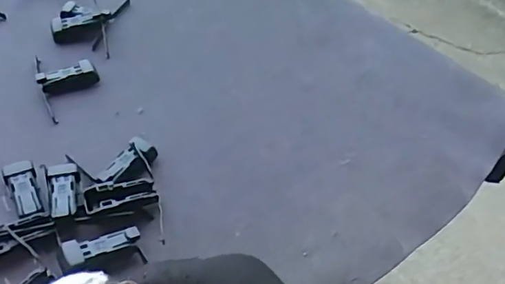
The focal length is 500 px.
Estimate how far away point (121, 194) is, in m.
0.330
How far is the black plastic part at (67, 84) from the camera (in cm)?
42.6
